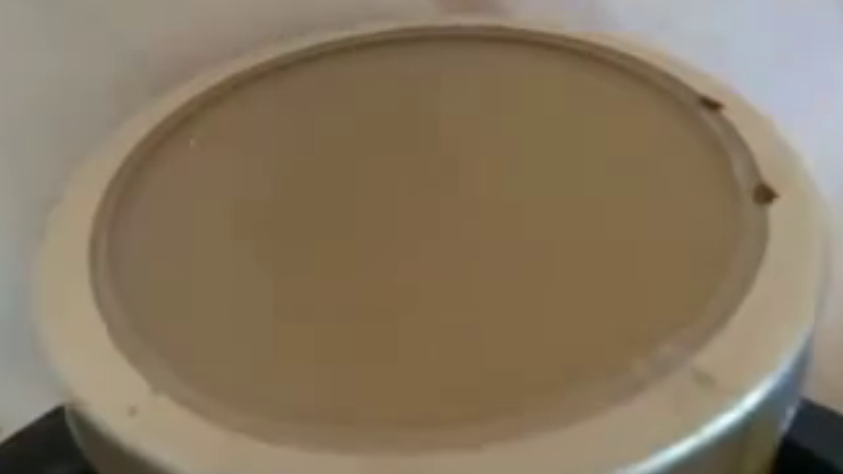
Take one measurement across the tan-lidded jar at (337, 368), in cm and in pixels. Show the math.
Real size ≈ 5.9 cm
Edge pixels: (55, 368), (805, 368)
Size in the image = 805 - 55 = 750 px
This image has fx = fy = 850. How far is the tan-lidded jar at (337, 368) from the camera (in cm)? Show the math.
Depth = focal length × real size / size in the image = 850 × 5.9 / 750 = 6.7 cm
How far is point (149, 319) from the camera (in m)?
0.072
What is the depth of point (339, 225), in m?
0.078
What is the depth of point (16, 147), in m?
0.095
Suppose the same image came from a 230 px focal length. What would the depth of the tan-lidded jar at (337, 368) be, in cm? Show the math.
Depth = focal length × real size / size in the image = 230 × 5.9 / 750 = 1.8 cm
